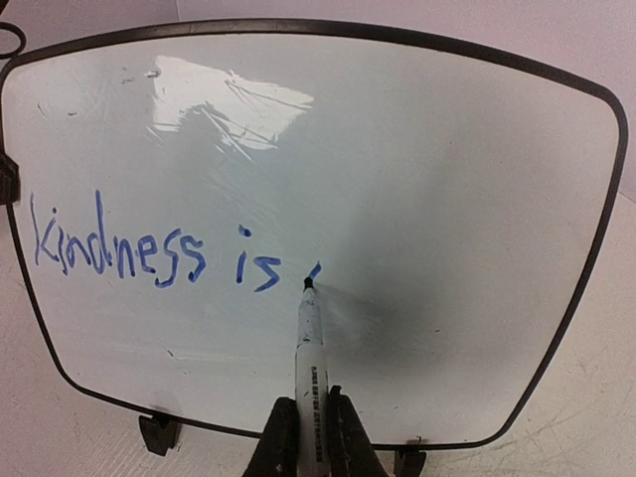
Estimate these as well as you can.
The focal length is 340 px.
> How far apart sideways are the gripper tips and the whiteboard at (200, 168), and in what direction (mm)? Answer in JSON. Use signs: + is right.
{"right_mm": -42}
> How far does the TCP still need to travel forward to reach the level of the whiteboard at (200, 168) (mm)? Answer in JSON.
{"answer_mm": 55}
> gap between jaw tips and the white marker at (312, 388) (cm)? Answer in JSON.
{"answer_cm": 1.1}
